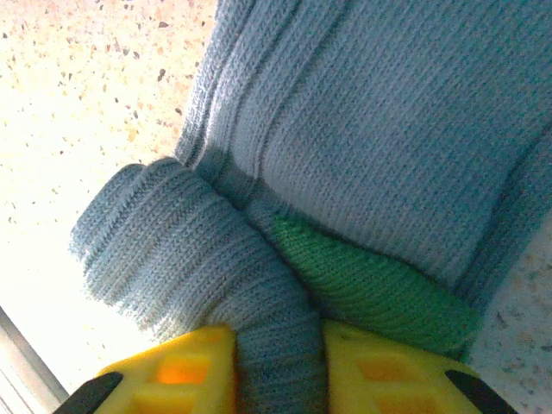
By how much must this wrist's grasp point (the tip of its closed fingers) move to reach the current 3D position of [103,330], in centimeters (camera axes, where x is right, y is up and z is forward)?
(-8.3, -2.2, 6.5)

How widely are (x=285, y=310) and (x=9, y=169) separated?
16.4cm

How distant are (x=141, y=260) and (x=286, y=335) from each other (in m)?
0.038

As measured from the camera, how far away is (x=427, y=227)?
0.230 feet

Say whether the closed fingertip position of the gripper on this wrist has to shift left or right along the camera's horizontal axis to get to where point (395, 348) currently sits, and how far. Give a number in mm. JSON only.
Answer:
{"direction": "right", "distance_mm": 24}

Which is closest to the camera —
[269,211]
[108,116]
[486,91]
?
[486,91]

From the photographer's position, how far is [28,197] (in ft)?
0.525

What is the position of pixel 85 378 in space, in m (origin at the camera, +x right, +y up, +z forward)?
(-0.102, -0.089, 0.177)

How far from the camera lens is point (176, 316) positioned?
7.8cm

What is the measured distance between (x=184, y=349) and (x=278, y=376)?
21mm

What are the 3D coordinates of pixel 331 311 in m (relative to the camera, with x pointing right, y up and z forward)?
(0.013, -0.024, 0.080)

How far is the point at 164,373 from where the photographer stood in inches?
2.66

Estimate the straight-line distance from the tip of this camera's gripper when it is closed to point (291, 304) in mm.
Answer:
23

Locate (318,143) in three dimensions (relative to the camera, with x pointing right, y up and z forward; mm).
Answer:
(9, 15, 76)

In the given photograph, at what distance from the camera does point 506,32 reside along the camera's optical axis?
0.060 meters

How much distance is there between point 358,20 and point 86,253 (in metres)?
0.080

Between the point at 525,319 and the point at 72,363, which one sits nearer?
the point at 525,319

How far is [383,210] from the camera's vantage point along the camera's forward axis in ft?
0.238

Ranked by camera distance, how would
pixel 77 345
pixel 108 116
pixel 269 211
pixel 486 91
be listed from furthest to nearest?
pixel 77 345
pixel 108 116
pixel 269 211
pixel 486 91

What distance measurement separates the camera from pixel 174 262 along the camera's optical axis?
0.077 meters

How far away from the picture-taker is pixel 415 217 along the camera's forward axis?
0.071 m

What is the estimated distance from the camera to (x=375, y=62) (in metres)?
0.068

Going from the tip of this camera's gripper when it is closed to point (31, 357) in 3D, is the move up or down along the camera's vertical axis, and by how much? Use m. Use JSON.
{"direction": "down", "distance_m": 0.066}

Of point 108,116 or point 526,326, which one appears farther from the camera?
point 108,116

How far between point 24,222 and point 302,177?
160 millimetres

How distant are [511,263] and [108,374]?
0.280 ft
